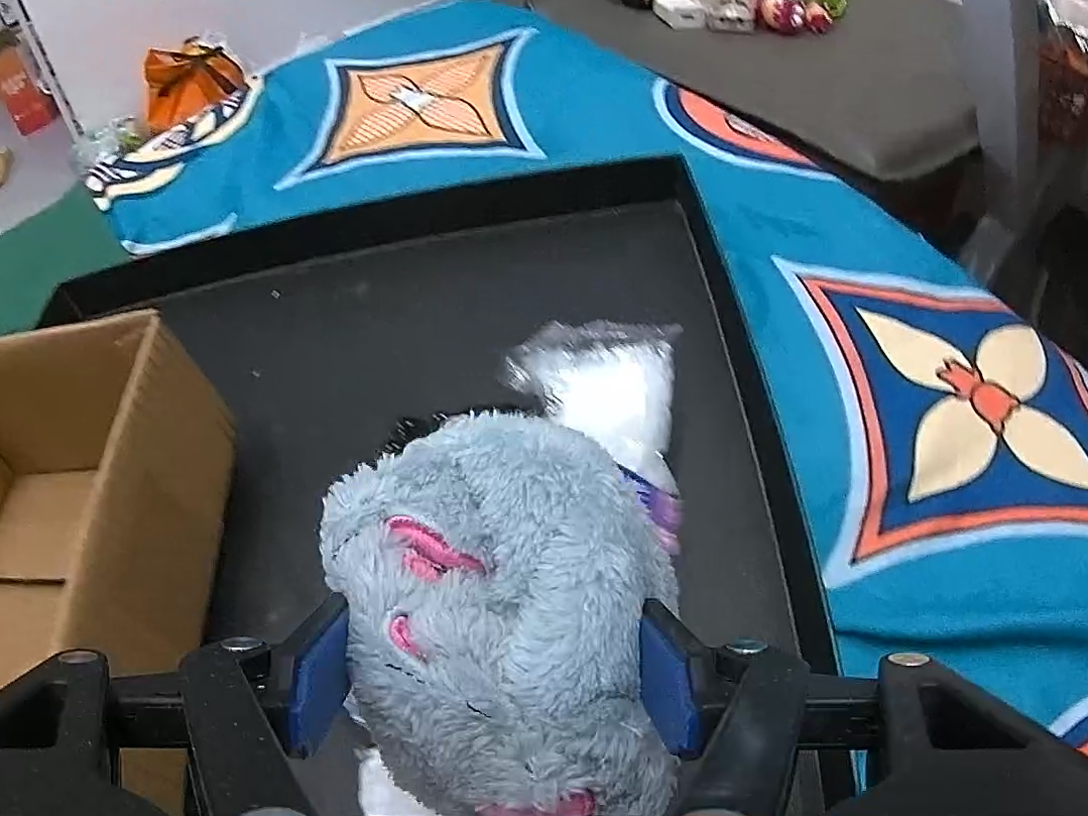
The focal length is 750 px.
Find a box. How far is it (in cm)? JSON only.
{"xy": [7, 62], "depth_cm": 152.0}
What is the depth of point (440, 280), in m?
0.401
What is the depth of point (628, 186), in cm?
40.0
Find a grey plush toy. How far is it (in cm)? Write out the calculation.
Pixel: (494, 558)
Edges: (349, 616), (638, 618)
Size in the image = √((638 - 349)² + (618 - 616)²) = 289 px
Physical size ≈ 4.9 cm
Distance from the camera = focal length × physical size / size in the image = 750 × 4.9 / 289 = 12.7 cm
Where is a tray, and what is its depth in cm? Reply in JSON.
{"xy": [332, 326], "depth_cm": 39.6}
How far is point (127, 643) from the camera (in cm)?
23.0
